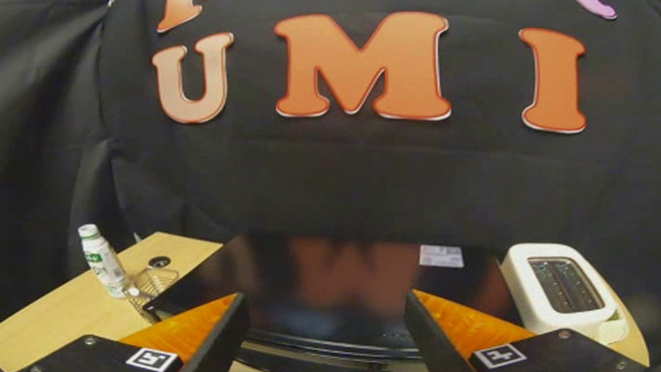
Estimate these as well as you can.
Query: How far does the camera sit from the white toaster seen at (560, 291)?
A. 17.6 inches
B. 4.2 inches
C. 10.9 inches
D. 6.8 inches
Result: C.
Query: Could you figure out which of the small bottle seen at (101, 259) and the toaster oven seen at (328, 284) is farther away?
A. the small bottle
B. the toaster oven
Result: A.
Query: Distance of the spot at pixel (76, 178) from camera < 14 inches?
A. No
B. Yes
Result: A.
